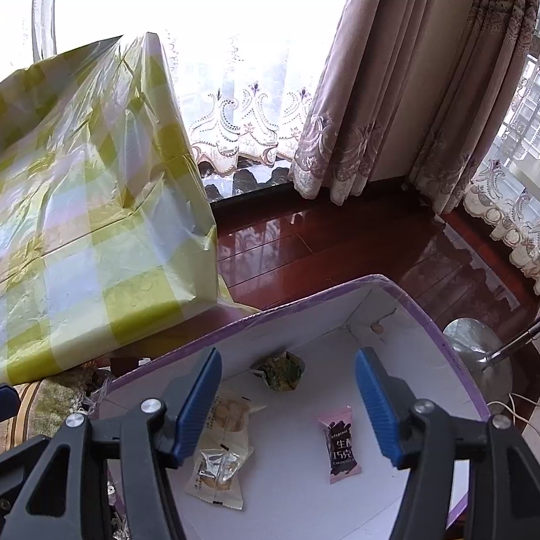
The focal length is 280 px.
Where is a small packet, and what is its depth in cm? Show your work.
Location: (280, 372)
Edges: (266, 358), (297, 383)
Size in pixels = √((297 − 266)² + (383 − 358)²) = 40 px
Actual size ≈ 4.5 cm
Distance from the camera = focal length × actual size / size in pixels = 280 × 4.5 / 40 = 31.5 cm
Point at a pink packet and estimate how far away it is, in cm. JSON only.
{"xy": [343, 466], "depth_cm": 24.9}
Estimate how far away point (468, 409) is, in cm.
22.0
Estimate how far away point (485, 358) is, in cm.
81.9
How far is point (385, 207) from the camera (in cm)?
140.4
